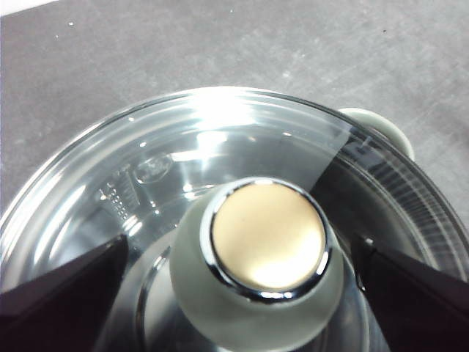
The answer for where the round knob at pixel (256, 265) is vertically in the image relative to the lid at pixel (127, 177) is down.
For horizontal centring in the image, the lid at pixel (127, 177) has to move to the right.
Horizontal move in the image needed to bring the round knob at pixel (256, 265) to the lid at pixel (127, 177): left.
